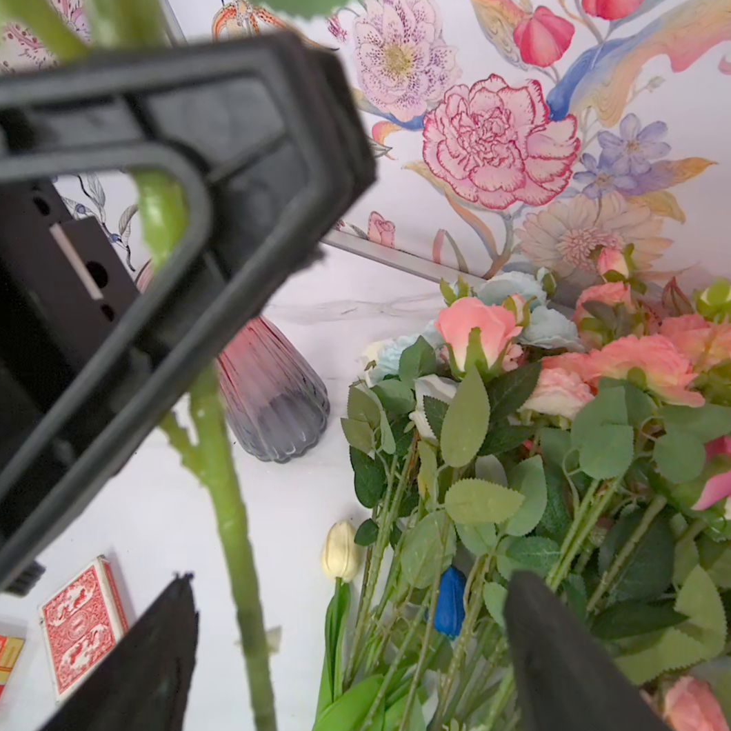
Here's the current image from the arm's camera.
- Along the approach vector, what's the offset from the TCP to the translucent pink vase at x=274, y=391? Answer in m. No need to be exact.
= 0.29
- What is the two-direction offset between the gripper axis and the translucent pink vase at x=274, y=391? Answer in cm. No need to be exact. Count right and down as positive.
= (-7, 13)
